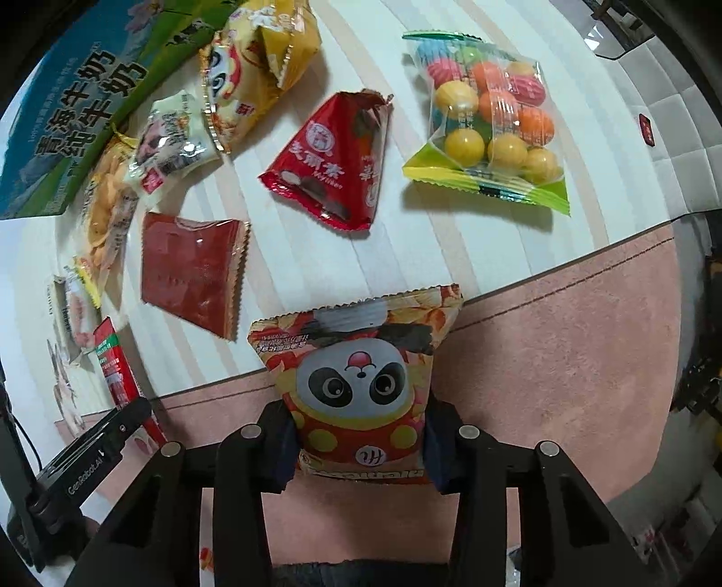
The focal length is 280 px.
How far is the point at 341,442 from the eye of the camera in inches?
3.37

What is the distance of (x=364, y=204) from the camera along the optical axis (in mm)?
120

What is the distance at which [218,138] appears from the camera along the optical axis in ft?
0.416

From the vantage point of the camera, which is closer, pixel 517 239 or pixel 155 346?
pixel 517 239

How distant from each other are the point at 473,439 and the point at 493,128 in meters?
0.120

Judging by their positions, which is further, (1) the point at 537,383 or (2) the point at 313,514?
(2) the point at 313,514

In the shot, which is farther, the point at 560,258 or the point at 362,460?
the point at 560,258

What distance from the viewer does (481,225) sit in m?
0.126

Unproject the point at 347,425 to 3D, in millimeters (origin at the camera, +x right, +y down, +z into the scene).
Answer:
(-4, 38, 84)

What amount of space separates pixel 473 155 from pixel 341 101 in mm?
59

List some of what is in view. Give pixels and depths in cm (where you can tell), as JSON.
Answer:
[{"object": "panda-print snack bag", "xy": [356, 361], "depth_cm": 8.5}, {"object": "triangular red pack", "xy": [334, 158], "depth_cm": 10.3}, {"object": "milk carton box", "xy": [67, 104]}]

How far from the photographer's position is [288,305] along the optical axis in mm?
150

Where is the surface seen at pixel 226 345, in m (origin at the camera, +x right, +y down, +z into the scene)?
(-0.085, 0.025, 0.164)

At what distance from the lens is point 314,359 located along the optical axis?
88 millimetres

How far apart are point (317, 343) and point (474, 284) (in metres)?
0.084

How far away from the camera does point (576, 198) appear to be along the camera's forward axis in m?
0.112

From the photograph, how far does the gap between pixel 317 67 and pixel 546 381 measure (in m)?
0.225

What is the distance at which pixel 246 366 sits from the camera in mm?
164
